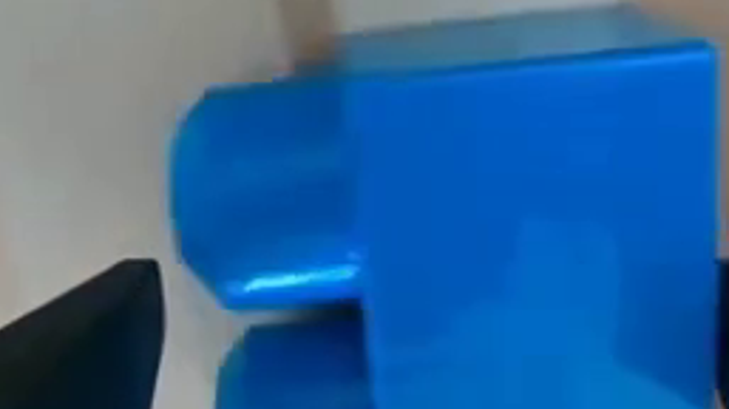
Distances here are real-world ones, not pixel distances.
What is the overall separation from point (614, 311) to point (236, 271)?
0.137 ft

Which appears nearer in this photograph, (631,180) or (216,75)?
(631,180)

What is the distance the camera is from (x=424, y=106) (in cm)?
9.2

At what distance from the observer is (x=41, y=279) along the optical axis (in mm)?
129

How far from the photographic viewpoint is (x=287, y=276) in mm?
104

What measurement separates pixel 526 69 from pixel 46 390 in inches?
2.11

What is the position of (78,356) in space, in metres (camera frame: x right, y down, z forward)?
(-0.025, 0.013, 0.081)

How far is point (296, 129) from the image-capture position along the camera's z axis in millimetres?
103

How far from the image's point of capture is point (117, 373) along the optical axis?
0.296ft

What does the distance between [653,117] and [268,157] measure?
0.136ft

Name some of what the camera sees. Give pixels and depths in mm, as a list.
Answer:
- blue block (526, 311): 101 mm

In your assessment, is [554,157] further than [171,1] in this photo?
No

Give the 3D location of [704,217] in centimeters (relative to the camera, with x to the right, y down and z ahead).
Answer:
(3.6, 0.1, 9.7)

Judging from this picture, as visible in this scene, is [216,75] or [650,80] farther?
[216,75]

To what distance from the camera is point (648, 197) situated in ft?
0.316

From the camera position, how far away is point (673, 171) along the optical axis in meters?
0.095

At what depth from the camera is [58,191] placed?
0.124 metres
